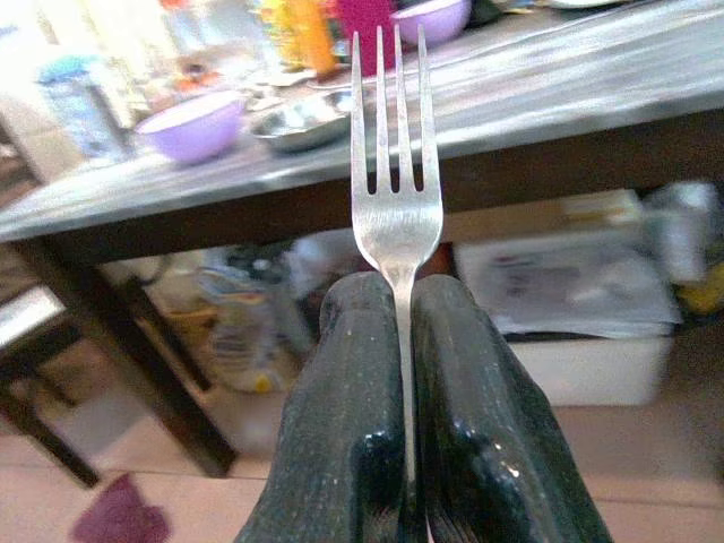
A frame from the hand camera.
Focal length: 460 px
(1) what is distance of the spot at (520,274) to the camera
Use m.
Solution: Approximately 0.918 m
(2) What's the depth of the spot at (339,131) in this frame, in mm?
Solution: Approximately 512 mm
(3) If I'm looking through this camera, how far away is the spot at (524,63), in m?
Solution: Approximately 0.565 m
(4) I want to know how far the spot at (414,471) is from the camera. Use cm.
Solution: Approximately 7.3 cm
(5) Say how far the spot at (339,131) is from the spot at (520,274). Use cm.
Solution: Approximately 55.4 cm
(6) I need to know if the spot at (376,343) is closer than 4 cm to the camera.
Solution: No
